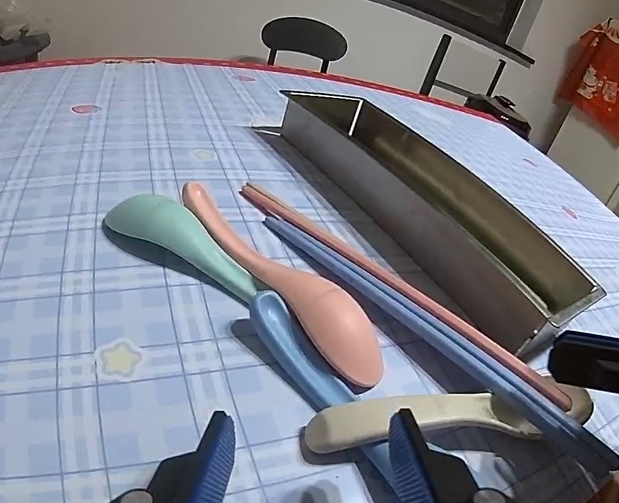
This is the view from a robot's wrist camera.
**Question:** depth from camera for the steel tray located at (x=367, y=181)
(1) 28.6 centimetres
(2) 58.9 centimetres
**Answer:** (1)

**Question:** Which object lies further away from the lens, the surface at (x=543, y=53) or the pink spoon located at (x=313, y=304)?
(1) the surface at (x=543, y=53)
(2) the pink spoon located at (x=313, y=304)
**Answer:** (1)

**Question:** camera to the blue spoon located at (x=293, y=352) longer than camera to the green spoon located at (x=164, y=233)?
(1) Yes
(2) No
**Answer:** (2)

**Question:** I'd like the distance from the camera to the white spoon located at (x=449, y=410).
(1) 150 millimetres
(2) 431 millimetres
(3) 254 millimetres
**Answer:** (1)

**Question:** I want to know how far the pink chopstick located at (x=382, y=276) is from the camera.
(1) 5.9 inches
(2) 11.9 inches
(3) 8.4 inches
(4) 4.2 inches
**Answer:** (3)

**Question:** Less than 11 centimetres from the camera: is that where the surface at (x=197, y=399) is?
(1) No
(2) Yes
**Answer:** (1)

